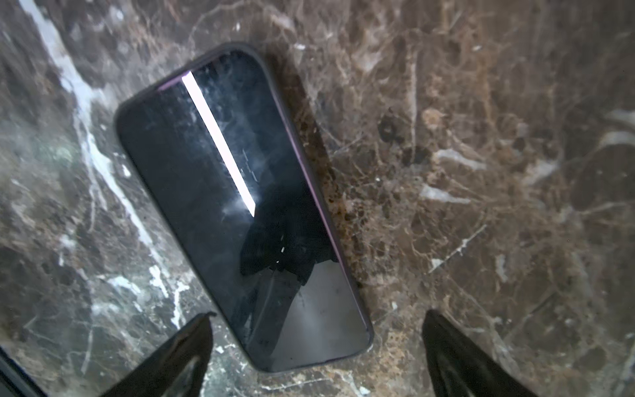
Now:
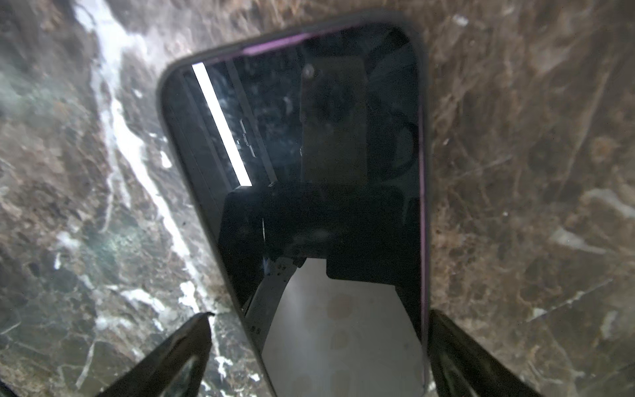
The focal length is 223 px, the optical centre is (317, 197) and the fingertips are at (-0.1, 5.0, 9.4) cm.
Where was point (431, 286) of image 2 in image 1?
[339, 248]
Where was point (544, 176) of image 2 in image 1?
[397, 146]
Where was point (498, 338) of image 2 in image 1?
[411, 291]
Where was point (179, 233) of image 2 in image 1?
[142, 226]
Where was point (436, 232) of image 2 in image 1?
[329, 201]
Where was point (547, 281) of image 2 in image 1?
[433, 233]
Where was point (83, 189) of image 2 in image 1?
[74, 200]
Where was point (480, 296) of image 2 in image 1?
[382, 253]
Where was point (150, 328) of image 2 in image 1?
[132, 310]
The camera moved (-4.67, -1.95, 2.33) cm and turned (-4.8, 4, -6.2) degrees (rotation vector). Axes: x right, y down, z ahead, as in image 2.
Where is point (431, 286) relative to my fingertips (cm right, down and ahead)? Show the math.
Match in image 1: (339, 248)
Lens distortion: small
Corrected for the turn = (339, 248) rotated by (4.8, -4, 6.2) degrees = (319, 230)
Shift in x = 319 - 431 = -112 px
Pixels from centre = 319 - 317 = 2 px
Depth = (focal length * move right - pixels from centre * move ahead) / shift = (223 * (-4.67) - 2 * 2.33) / (-112) = (-1041.41 - 4.66) / (-112) = -1046.07 / (-112) = 9.3 cm
Right of the camera ~ 4.8 cm
Down from the camera ~ 3.5 cm
Offset = (right, down, depth) - fingertips = (4.8, 3.5, 9.3) - (-0.1, 5.0, 9.4) = (4.9, -1.5, -0.1) cm
Between the fingers? maybe
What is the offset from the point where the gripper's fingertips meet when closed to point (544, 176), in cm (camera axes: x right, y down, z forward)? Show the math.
Match in image 1: (397, 146)
Lens distortion: small
Corrected for the turn = (397, 146) rotated by (4.8, -4, 6.2) degrees = (387, 136)
Shift in x = 387 - 544 = -157 px
Pixels from centre = 387 - 317 = 70 px
Depth = (focal length * move right - pixels from centre * move ahead) / shift = (223 * (-4.67) - 70 * 2.33) / (-157) = (-1041.41 - 163.1) / (-157) = -1204.51 / (-157) = 7.7 cm
Right of the camera = (x - centre x) * depth / focal length = (544 - 317) * 7.7 / 223 = 7.8 cm
Down from the camera = (y - centre y) * depth / focal length = (176 - 197) * 7.7 / 223 = -0.7 cm
Offset = (right, down, depth) - fingertips = (7.8, -0.7, 7.7) - (-0.1, 5.0, 9.4) = (7.9, -5.7, -1.7) cm
Between the fingers? no
